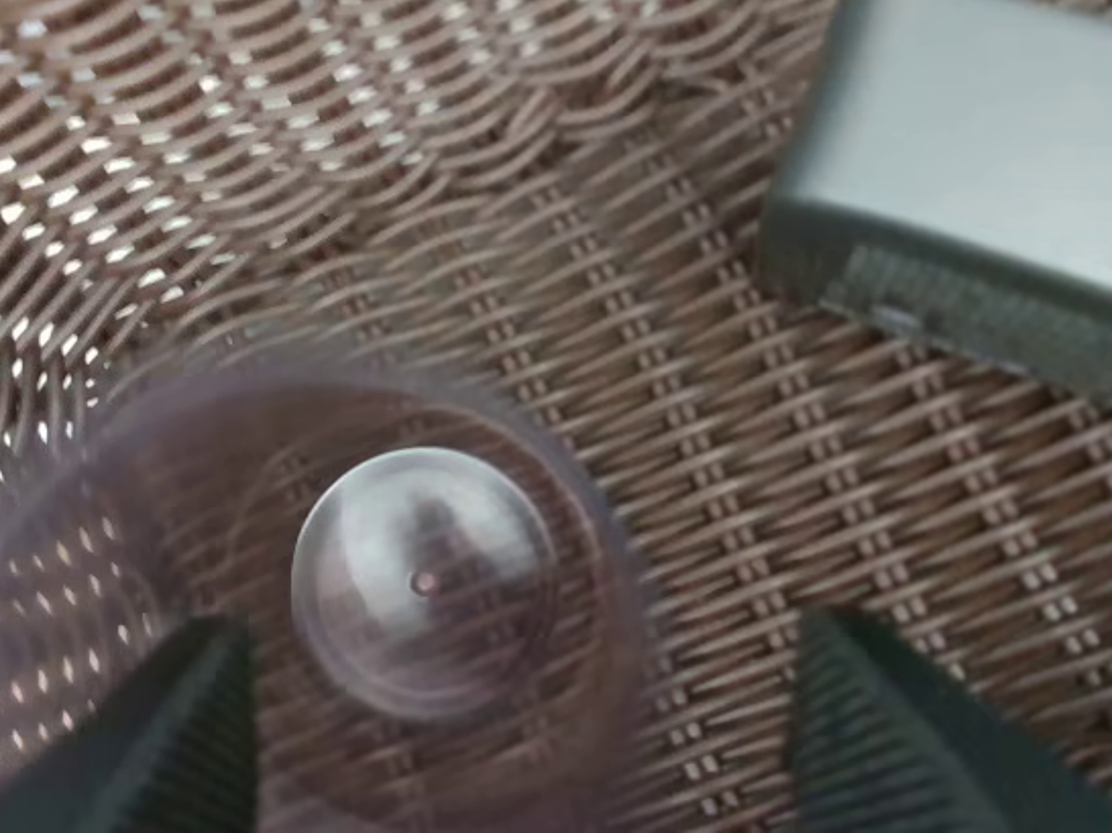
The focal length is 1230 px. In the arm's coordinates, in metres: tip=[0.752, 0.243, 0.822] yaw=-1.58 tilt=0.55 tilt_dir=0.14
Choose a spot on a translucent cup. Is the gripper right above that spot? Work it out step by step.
Translucent cup: at (416, 569)
Going straight down, the gripper lands at: (553, 603)
Offset right in the picture ≈ -0.024 m
Offset up in the picture ≈ 0.006 m
Picture right, in the arm's axes = (cos(yaw), sin(yaw)) = (cos(-1.58), sin(-1.58)) = (-0.009, -1.000)
Picture up, in the arm's axes = (-sin(yaw), cos(yaw)) = (1.000, -0.009)
Move = offset right * picture right + offset up * picture up = -0.024 * (-0.009, -1.000) + 0.006 * (1.000, -0.009) = (0.006, 0.024) m
Target = tip + move = (0.752, 0.243) + (0.006, 0.024) = (0.758, 0.267) m
Distance to move = sqrt(0.006^2 + 0.024^2) = 0.025 m
Lined up (within 0.02 m)? 0.025 >= 0.02, so no
